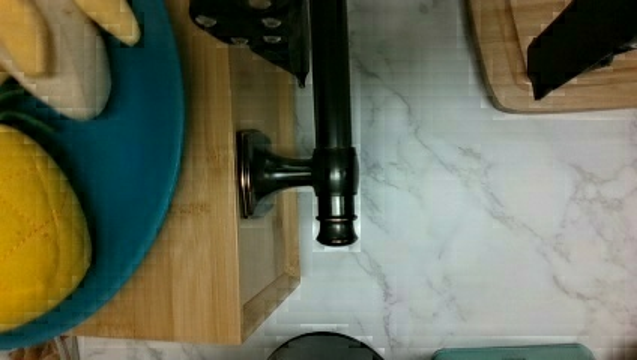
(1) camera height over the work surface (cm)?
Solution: approximately 34.3 cm
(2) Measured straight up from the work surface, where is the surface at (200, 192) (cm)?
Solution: approximately 13.0 cm
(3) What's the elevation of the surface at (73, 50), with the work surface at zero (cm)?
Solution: approximately 16.4 cm
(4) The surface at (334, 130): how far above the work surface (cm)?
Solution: approximately 9.0 cm
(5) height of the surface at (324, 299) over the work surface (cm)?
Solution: approximately 0.0 cm
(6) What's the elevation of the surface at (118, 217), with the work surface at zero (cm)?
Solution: approximately 14.1 cm
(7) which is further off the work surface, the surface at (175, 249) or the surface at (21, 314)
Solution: the surface at (21, 314)
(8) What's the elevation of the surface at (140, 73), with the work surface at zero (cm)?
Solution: approximately 14.3 cm
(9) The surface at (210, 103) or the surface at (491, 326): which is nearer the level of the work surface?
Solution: the surface at (491, 326)
